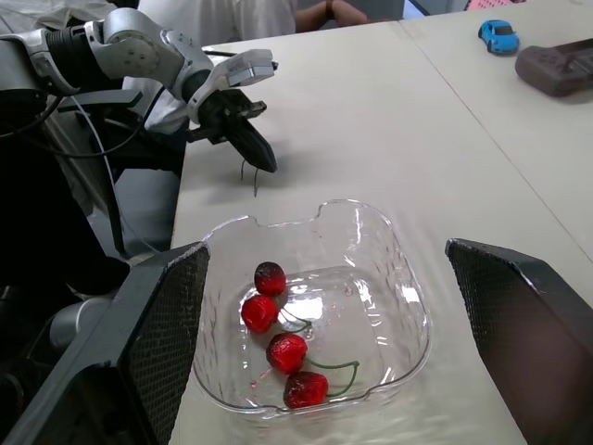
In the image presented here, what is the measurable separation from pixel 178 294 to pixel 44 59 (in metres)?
0.409

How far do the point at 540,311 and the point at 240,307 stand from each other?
28.3cm

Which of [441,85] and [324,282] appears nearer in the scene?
[324,282]

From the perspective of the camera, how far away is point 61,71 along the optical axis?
37.6 cm

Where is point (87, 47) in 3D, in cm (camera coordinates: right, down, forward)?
(-21.6, -18.1, 37.5)

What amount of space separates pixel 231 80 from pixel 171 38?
9.0 cm

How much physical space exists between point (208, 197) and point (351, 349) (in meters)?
0.236

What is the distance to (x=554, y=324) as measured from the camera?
0.204 ft

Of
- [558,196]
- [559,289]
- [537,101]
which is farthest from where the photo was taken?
[537,101]

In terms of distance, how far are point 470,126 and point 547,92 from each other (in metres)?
0.124

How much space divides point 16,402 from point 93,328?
1.251 ft

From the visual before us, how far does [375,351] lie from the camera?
0.937 feet

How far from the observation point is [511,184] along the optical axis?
387mm

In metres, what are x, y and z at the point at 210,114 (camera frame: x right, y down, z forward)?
(-0.095, -0.119, 0.403)

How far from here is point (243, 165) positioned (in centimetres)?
44.8

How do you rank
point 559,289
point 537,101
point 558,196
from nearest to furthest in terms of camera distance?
point 559,289, point 558,196, point 537,101

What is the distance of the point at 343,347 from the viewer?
291 mm

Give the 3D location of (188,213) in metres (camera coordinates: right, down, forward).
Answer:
(-0.122, -0.010, 0.411)

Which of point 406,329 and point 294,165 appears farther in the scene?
point 294,165

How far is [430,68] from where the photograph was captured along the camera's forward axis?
22.29 inches

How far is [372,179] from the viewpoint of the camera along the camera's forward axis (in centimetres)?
41.1

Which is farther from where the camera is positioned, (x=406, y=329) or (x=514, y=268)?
(x=406, y=329)

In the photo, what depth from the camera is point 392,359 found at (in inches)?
11.00
